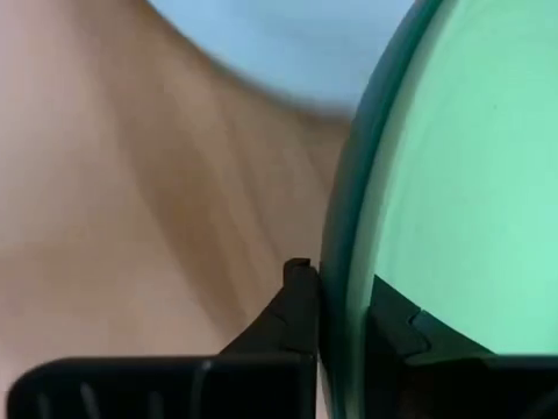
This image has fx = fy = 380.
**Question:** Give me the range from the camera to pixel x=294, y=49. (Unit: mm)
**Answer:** 193 millimetres.

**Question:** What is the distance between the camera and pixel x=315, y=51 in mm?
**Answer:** 199 millimetres.

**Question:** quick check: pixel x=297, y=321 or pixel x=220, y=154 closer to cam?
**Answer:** Pixel x=297, y=321.

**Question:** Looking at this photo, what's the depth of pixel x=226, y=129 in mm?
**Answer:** 185 millimetres.

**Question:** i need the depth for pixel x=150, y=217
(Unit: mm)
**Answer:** 173 millimetres.

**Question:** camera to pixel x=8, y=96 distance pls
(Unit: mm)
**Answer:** 147 millimetres.

